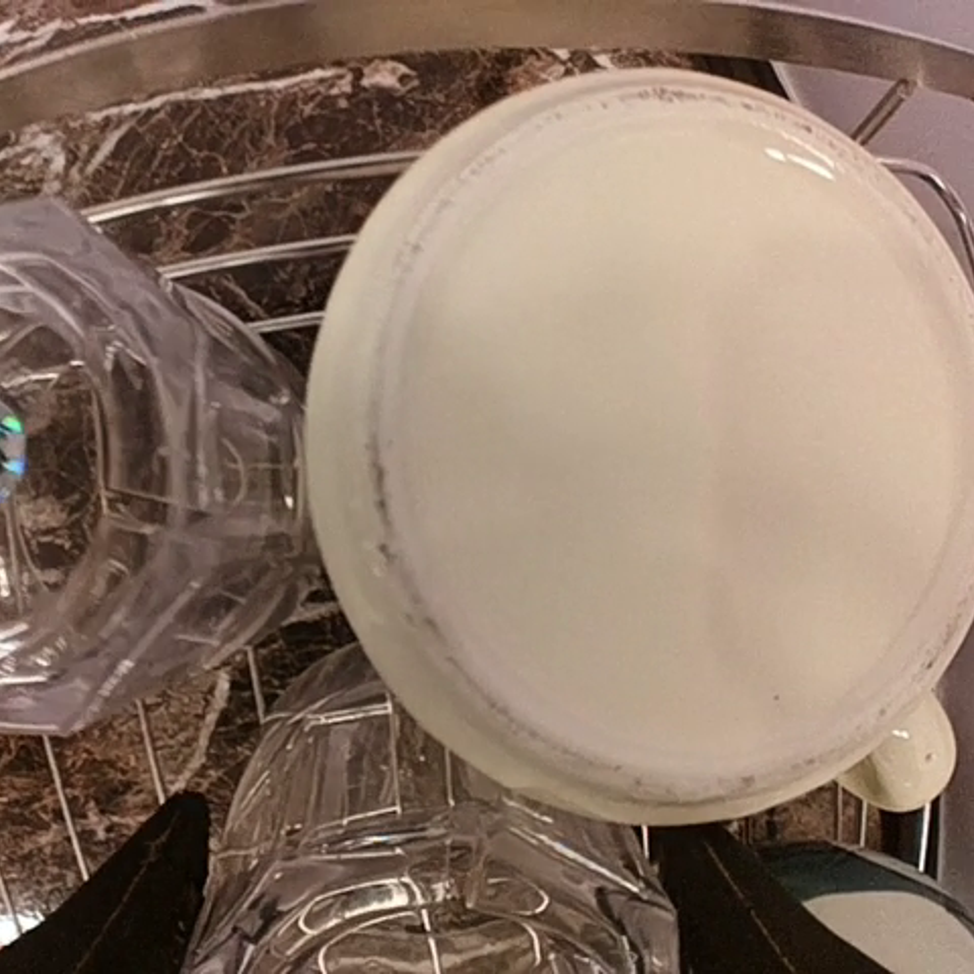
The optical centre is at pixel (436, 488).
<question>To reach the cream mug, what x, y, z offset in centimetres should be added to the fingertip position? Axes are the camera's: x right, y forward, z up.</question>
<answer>[2.4, -2.0, 5.9]</answer>
